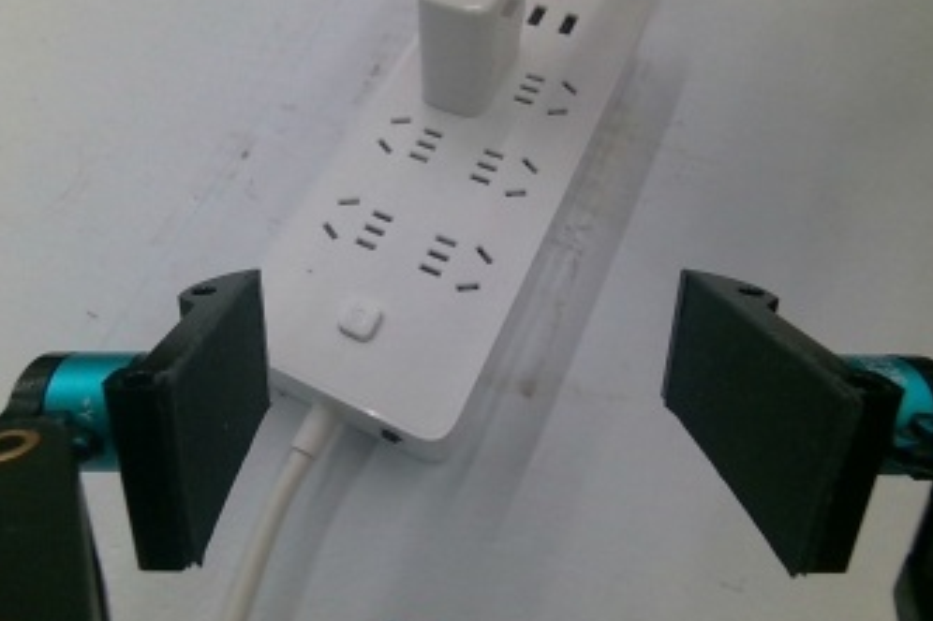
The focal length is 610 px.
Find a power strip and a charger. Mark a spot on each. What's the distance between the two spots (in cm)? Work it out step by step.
Power strip: pixel (456, 206), depth ≈ 21.8 cm
Charger: pixel (467, 37), depth ≈ 20.8 cm
Offset in the image plane ≈ 5.6 cm
Depth offset = 21.8 - 20.8 = 1.0 cm
Straight-line distance = √(offset in the image plane² + depth offset²) = √(5.6² + 1.0²) = 5.7 cm
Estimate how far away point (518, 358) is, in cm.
22.0
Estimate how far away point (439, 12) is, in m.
0.203
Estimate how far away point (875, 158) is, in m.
0.253
